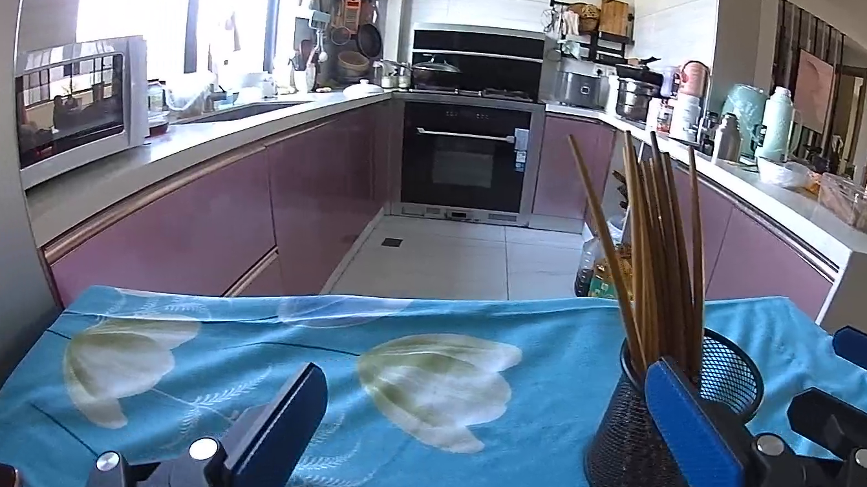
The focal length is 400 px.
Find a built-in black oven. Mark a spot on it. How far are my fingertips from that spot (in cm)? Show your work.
Where the fingertips would meet: at (484, 355), depth ≈ 13.1 cm
Built-in black oven: at (465, 155), depth ≈ 232.6 cm
Ahead = object depth - fingertip depth = 232.6 - 13.1 = 219.5 cm
Right of the fingertips ≈ -12.0 cm
Down from the fingertips ≈ -60.4 cm
Total distance = √(ahead² + right² + down²) = √(219.5² + (-12.0)² + (-60.4)²) = 228.0 cm
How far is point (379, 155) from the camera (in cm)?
218.0
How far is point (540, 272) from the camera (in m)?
2.017
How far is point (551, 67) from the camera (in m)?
2.523
